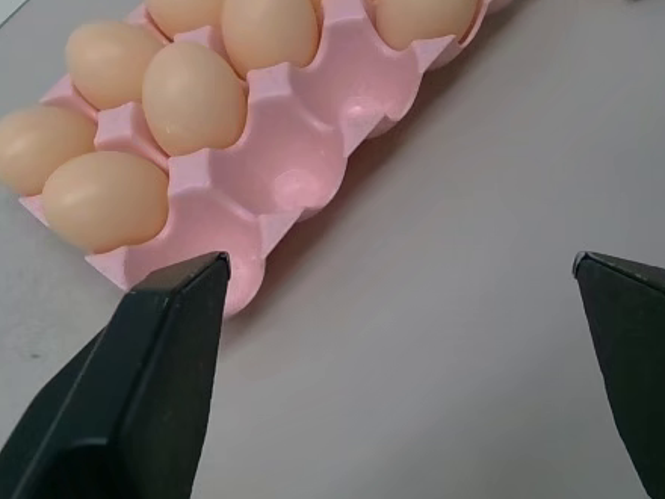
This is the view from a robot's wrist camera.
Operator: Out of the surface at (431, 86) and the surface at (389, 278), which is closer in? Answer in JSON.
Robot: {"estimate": "surface at (389, 278)"}
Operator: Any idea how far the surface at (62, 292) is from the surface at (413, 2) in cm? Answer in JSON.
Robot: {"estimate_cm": 17.9}
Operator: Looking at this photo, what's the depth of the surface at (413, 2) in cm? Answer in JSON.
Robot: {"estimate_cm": 22.3}
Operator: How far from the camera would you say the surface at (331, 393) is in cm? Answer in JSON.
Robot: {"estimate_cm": 20.0}
